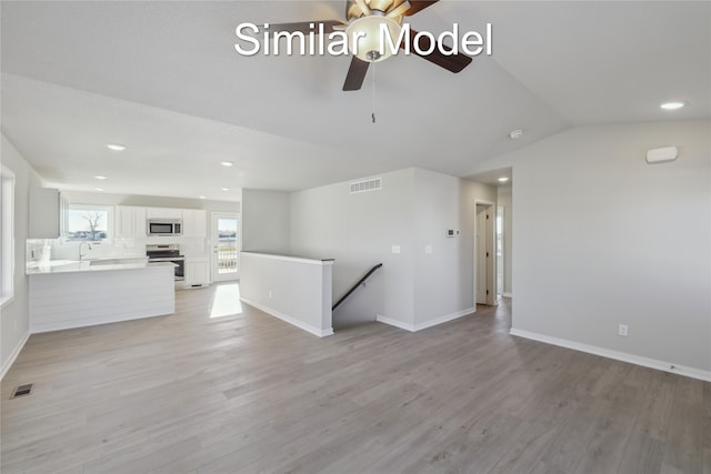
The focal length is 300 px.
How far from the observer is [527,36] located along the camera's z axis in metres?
2.16

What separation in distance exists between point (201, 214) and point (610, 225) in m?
8.84

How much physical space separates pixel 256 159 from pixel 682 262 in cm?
518

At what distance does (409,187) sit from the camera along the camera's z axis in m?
4.72

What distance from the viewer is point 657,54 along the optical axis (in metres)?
2.20

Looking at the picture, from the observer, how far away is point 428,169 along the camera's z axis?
15.8 feet

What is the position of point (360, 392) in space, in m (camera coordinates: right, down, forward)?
(0.05, 1.45, 2.83)

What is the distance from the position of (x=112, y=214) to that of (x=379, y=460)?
28.0ft

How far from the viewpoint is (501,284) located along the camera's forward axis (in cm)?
754

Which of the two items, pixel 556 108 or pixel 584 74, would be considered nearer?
pixel 584 74

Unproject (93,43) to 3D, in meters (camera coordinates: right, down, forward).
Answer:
(-1.63, -1.21, 1.89)

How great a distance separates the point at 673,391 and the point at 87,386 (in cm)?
560

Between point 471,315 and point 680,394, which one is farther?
point 471,315

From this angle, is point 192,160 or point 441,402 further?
point 192,160

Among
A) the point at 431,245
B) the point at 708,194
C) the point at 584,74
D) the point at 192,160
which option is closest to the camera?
the point at 584,74

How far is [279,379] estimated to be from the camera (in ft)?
10.1

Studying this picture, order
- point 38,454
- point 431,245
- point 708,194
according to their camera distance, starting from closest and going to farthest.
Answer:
point 38,454, point 708,194, point 431,245

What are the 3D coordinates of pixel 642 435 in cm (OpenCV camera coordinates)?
(214, 148, 226)

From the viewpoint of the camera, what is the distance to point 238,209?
379 inches

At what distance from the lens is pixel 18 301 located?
12.3ft

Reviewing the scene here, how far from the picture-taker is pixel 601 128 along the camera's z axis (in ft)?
12.3

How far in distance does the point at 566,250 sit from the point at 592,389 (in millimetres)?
1779

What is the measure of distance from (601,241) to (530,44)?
275 cm
